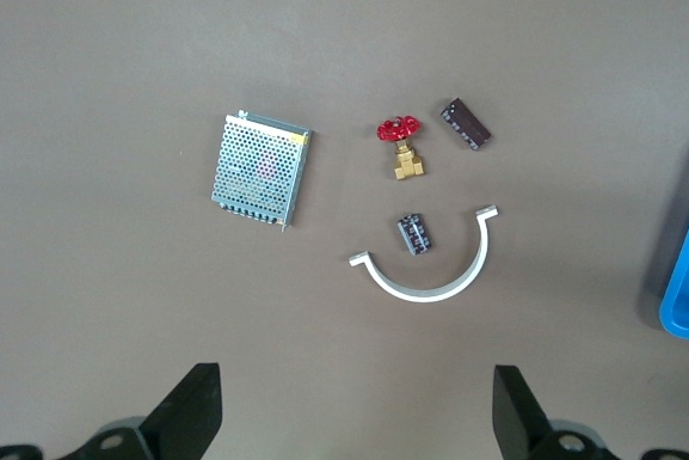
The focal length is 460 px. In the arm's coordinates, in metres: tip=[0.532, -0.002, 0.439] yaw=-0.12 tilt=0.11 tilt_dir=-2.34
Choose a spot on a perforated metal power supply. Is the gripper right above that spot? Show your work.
Perforated metal power supply: pixel (264, 151)
Spot straight below the gripper: (401, 201)
Error right in the picture ≈ -0.166 m
Error up in the picture ≈ 0.070 m
Picture right, in the arm's axes = (cos(yaw), sin(yaw)) = (cos(-0.12), sin(-0.12)) = (0.993, -0.120)
Picture up, in the arm's axes = (-sin(yaw), cos(yaw)) = (0.120, 0.993)
Move = error right · picture right + error up · picture up = -0.166 · (0.993, -0.120) + 0.070 · (0.120, 0.993) = (-0.156, 0.089) m
Goal = tip + move = (0.532, -0.002) + (-0.156, 0.089) = (0.376, 0.087) m
Length of the move = √((-0.156)² + 0.089²) = 0.180 m
Lined up (within 0.02 m)? 0.180 ≥ 0.02, so no
